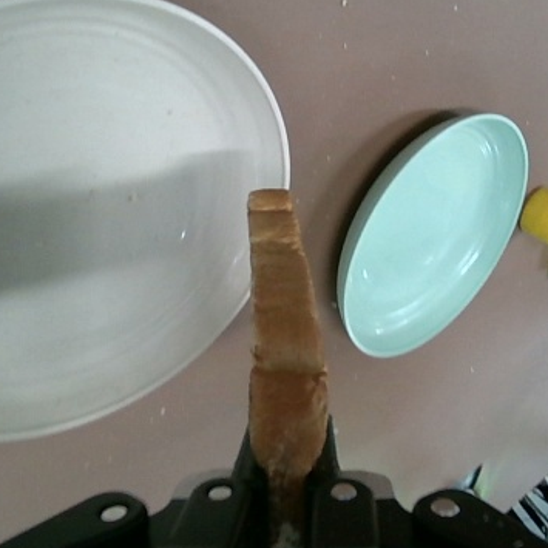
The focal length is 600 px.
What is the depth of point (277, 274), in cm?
15.8
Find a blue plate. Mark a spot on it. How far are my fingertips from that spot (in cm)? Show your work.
Where the fingertips would meet: at (291, 446), depth ≈ 16.4 cm
Blue plate: at (436, 221), depth ≈ 47.1 cm
Forward = object depth - fingertip depth = 47.1 - 16.4 = 30.7 cm
Right of the fingertips ≈ 9.4 cm
Down from the fingertips ≈ -6.1 cm
Straight-line distance = √(forward² + right² + down²) = √(30.7² + 9.4² + (-6.1)²) = 32.7 cm
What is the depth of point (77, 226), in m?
0.262
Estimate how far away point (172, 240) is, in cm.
30.0
